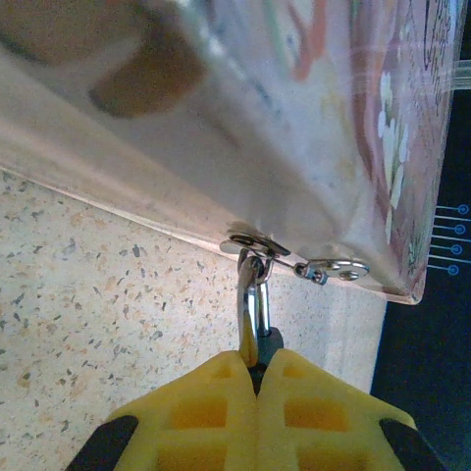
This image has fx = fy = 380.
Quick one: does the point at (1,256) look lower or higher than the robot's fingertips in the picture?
higher
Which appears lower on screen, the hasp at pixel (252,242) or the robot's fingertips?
the robot's fingertips
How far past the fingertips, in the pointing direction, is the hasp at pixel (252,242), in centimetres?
1.2 centimetres
